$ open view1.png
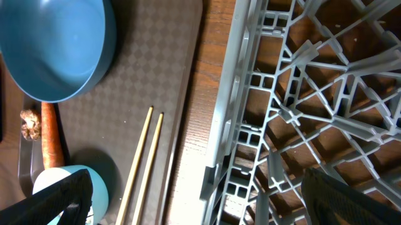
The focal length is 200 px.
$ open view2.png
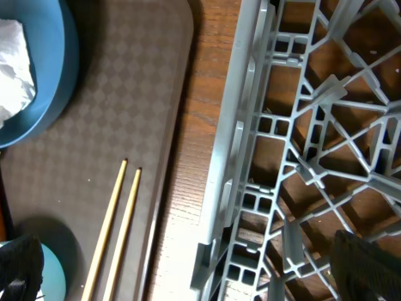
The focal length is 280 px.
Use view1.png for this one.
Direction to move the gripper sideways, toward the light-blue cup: left.
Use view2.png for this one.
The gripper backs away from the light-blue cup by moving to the right.
